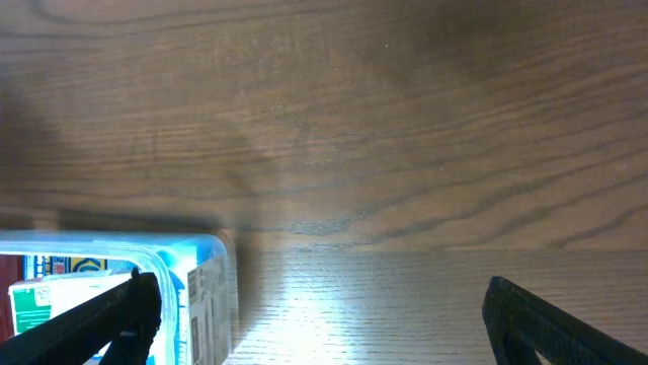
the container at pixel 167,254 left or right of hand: left
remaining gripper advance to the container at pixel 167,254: 109 millimetres
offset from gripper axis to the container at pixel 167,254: left 105 millimetres, then down 67 millimetres
